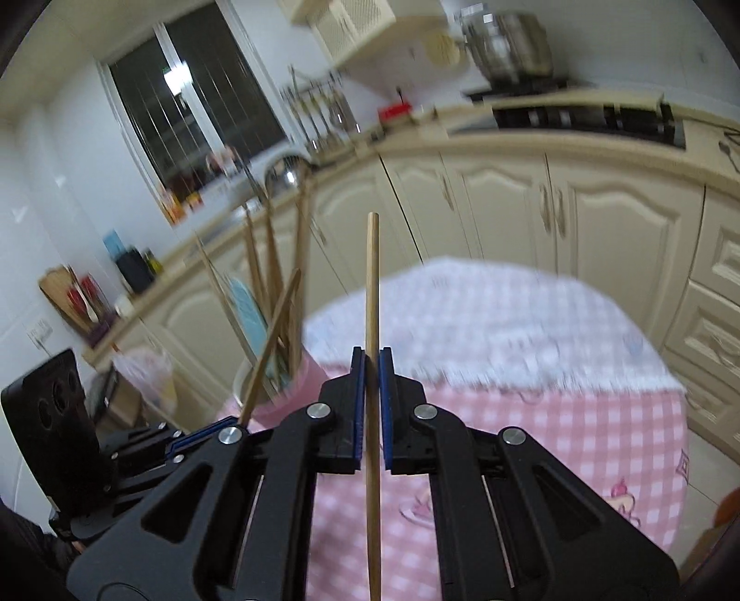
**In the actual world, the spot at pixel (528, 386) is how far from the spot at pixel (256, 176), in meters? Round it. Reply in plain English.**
Straight-line distance, the spot at pixel (528, 386) to the spot at pixel (256, 176): 1.78 m.

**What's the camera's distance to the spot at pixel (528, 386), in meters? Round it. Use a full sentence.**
The distance between the lens and the spot at pixel (528, 386) is 0.23 m.

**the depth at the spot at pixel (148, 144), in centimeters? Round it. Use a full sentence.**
In this image, the depth of the spot at pixel (148, 144) is roughly 116 cm.

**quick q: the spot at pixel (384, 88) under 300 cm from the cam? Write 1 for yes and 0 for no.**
1

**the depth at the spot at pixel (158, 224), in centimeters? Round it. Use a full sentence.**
The spot at pixel (158, 224) appears at a camera distance of 130 cm.

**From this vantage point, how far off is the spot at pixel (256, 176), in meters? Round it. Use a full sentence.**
The spot at pixel (256, 176) is at a depth of 1.58 m.

